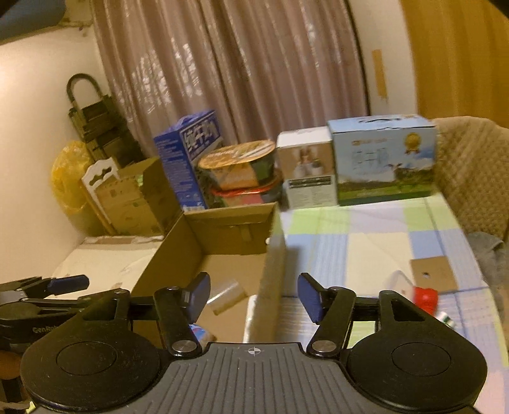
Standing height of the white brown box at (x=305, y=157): 0.18 m
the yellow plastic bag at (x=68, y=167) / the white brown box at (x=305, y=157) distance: 1.48 m
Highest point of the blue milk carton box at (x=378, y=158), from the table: 0.20 m
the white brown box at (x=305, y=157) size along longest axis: 0.21 m
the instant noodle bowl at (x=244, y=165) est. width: 0.17 m
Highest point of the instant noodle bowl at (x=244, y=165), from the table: 0.17 m
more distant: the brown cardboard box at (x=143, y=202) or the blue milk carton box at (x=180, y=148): The brown cardboard box
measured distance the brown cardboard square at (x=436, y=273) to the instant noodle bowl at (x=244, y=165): 0.48 m
